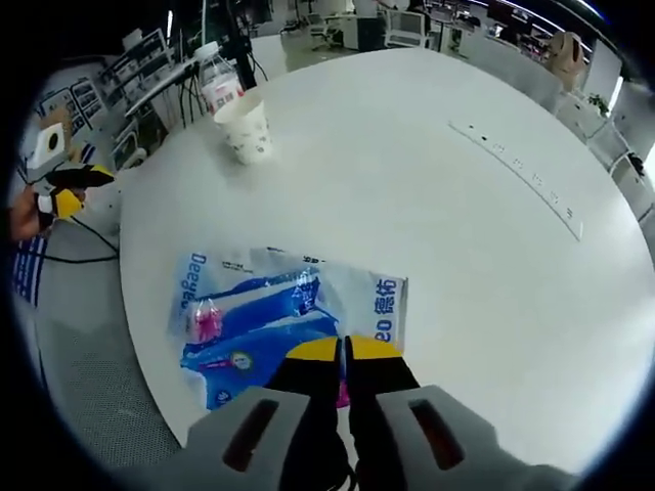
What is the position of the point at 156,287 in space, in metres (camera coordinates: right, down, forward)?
(-0.223, 0.059, 0.192)

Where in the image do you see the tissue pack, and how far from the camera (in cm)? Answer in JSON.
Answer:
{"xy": [281, 316], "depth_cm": 15.5}

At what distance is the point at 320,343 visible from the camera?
90 millimetres

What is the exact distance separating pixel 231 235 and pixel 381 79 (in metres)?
0.452

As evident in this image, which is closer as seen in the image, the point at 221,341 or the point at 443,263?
the point at 221,341

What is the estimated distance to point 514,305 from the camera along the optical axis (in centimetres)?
15.4

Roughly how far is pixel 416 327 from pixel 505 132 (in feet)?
1.303

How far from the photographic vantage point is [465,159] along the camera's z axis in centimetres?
24.6

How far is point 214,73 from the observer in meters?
0.184

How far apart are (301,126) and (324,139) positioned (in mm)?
58

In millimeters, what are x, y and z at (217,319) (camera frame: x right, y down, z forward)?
(-102, 68, 155)

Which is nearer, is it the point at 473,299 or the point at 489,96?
the point at 473,299

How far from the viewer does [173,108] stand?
0.983 m

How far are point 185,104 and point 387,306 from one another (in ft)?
5.563

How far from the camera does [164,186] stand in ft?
0.915

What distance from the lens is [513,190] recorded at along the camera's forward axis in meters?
0.217

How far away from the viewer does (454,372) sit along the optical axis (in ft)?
0.448

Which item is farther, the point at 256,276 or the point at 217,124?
the point at 217,124
